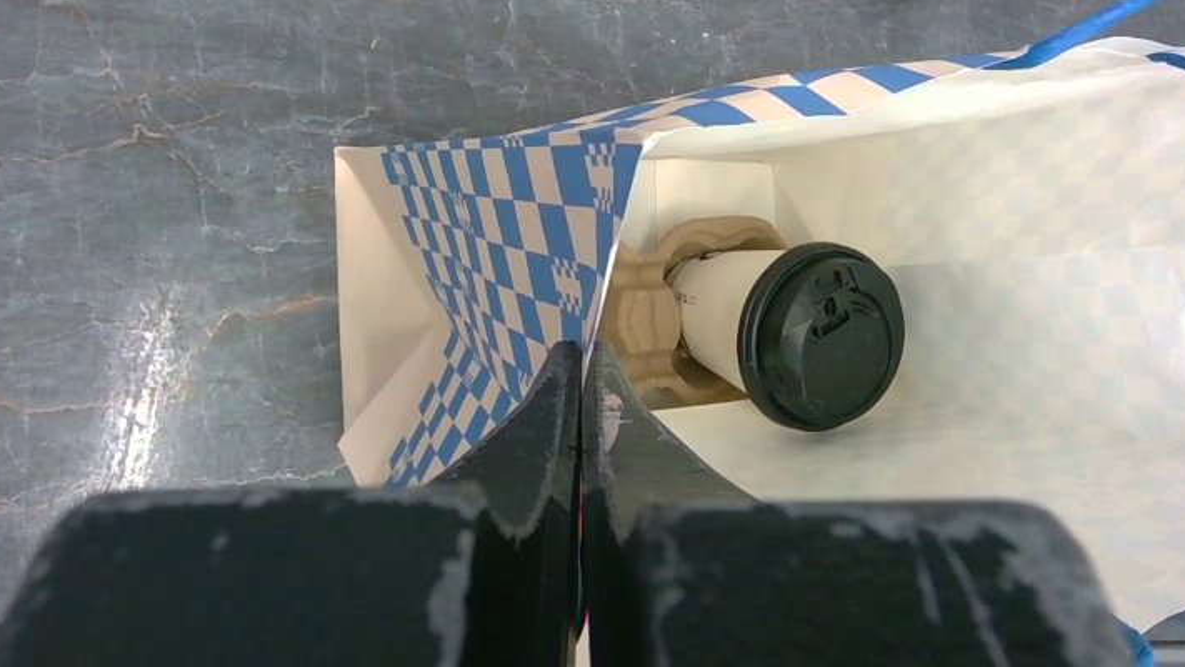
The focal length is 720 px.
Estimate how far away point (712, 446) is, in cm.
36.0
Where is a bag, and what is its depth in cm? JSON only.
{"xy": [1054, 182], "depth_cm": 29.4}
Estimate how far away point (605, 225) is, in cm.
13.2
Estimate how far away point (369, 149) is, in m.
0.348
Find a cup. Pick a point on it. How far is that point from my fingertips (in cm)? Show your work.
Where the fingertips would meet: at (582, 359), depth ≈ 14.9 cm
Cup: at (794, 312), depth ≈ 31.7 cm
Forward = object depth − fingertip depth = 31.7 − 14.9 = 16.8 cm
Right of the fingertips ≈ 9.1 cm
Down from the fingertips ≈ 0.0 cm
Straight-line distance = √(forward² + right² + down²) = √(16.8² + 9.1² + 0.0²) = 19.1 cm
